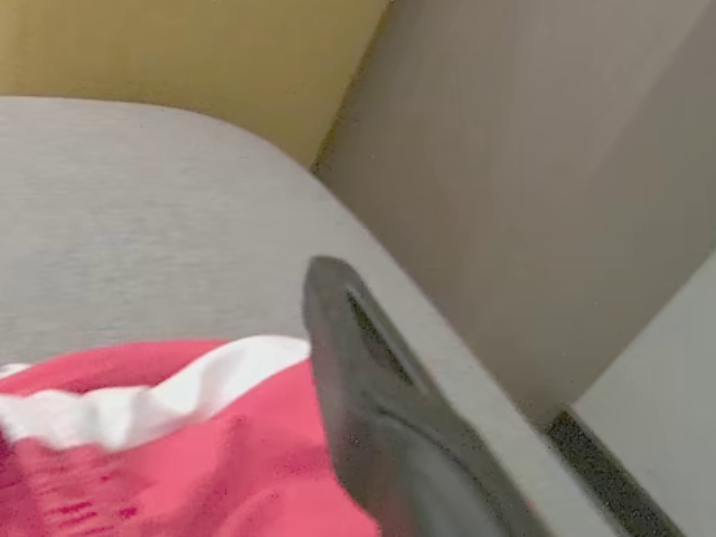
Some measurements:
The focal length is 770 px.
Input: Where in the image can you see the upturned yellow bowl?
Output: No upturned yellow bowl in this image.
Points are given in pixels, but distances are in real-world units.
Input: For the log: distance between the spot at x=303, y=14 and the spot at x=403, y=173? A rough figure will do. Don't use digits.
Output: One hundred fifty-six millimetres.
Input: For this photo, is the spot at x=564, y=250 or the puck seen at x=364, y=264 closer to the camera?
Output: Not in the image.
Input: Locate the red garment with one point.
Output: x=139, y=536
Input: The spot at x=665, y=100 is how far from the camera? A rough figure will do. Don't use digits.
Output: Four hundred ninety-six millimetres.
